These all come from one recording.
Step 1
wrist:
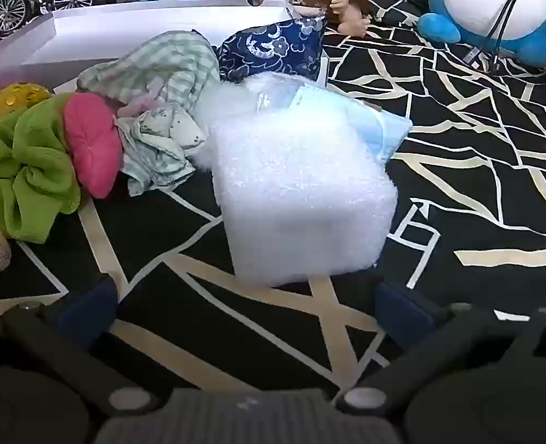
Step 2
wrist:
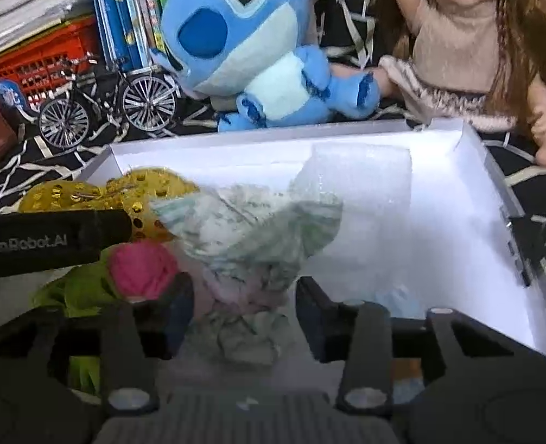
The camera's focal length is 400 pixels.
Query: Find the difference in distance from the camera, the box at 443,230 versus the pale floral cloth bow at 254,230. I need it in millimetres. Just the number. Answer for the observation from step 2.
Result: 80
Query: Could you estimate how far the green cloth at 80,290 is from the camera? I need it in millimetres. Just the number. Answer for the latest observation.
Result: 158
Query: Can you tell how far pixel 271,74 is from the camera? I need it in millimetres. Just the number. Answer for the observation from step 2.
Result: 329
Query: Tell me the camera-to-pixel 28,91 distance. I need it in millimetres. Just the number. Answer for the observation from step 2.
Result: 465
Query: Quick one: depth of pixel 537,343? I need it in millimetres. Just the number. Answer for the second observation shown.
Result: 149
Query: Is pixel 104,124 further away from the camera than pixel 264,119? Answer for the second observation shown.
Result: yes
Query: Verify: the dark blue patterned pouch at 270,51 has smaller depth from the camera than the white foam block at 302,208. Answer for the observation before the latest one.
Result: no
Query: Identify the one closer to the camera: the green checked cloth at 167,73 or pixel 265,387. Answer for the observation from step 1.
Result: pixel 265,387
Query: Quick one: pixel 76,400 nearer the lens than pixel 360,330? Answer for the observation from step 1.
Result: yes
